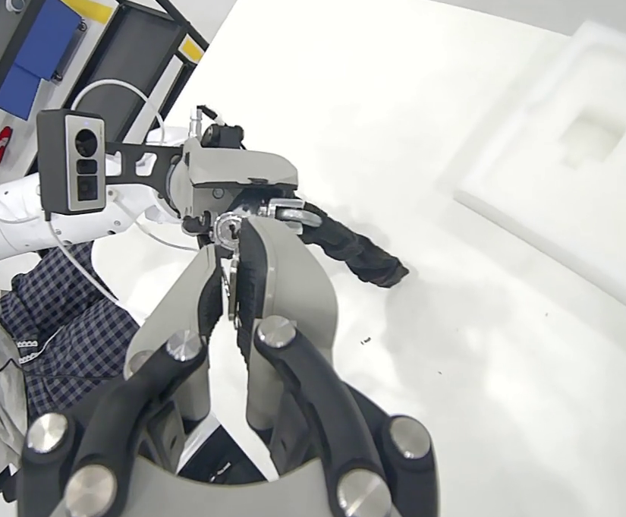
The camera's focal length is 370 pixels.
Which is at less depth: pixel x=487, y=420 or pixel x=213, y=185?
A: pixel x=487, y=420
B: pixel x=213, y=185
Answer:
B
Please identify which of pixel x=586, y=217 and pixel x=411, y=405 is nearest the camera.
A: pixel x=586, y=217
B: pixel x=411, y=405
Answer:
A
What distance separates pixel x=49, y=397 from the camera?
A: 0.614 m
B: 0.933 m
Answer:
A
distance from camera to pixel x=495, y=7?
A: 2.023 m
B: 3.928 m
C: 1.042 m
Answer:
C
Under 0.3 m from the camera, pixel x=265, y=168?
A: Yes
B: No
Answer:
A
